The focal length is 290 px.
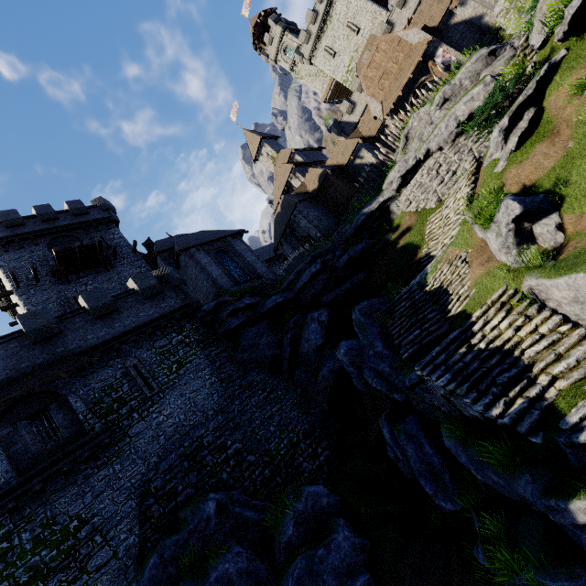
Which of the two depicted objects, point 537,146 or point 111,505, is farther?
point 111,505

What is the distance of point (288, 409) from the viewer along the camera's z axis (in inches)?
710

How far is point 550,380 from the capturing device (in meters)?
7.15

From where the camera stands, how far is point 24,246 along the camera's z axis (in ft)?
82.2

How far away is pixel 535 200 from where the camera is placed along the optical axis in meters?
9.11

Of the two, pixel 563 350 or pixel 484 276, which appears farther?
pixel 484 276

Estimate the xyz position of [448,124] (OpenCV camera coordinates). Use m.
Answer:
(8.92, -9.71, 16.84)

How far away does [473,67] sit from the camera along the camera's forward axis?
16078mm

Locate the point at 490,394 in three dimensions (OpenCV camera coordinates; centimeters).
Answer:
(525, 269, 779)

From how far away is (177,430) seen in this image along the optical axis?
15836 millimetres

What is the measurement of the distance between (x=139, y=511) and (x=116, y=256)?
2159cm

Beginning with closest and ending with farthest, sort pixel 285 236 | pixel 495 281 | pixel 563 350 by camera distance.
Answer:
1. pixel 563 350
2. pixel 495 281
3. pixel 285 236

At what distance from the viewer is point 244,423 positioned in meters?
17.0

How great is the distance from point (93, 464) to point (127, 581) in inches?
190

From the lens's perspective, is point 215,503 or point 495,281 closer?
point 495,281

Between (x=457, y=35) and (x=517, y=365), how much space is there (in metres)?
28.8

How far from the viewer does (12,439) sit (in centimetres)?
1348

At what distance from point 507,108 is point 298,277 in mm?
14366

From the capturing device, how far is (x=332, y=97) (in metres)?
51.7

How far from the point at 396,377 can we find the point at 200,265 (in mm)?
17438

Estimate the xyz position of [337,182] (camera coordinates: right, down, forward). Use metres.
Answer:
(4.37, -10.86, 28.83)

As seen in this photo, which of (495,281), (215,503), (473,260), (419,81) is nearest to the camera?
(495,281)

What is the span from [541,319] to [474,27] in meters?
27.3
